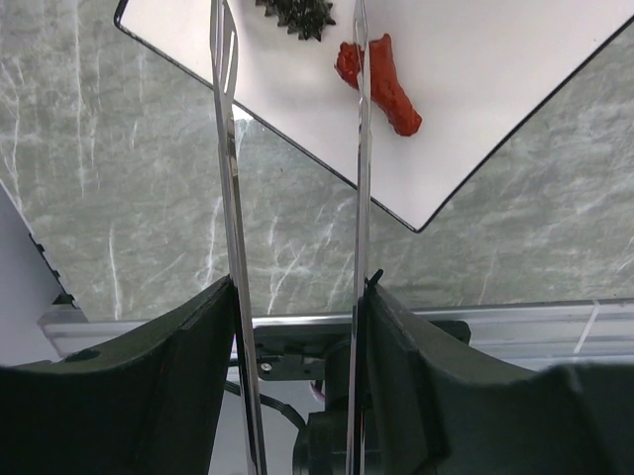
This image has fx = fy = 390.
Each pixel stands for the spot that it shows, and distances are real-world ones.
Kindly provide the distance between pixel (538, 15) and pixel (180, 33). Roughly 18.7 centimeters.
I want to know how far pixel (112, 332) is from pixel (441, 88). Roughly 35.4 centimeters.
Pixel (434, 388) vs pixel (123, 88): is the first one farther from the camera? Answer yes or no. No.
